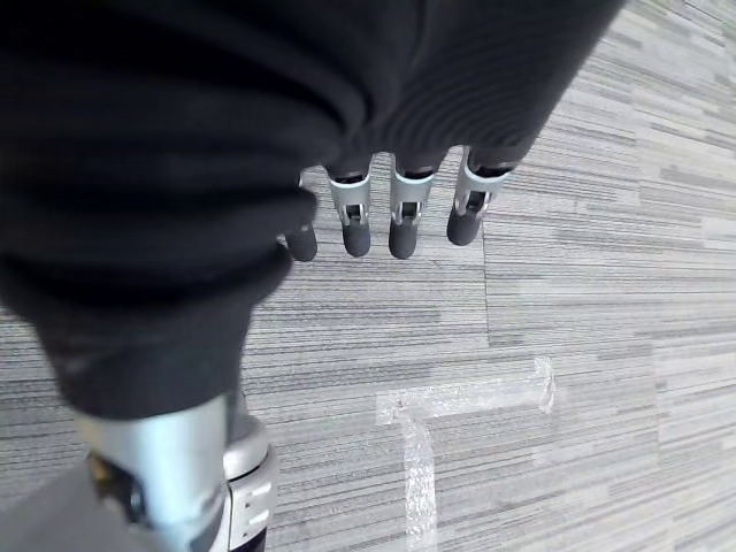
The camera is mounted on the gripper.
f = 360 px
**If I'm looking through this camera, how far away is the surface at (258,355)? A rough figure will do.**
about 54 centimetres

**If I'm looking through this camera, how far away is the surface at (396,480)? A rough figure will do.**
about 61 centimetres

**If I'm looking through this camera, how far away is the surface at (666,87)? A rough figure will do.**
about 91 centimetres

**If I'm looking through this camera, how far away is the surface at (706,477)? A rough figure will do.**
about 91 centimetres

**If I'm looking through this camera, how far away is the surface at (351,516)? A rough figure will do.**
about 58 centimetres

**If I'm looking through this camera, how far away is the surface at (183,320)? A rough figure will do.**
about 6 centimetres

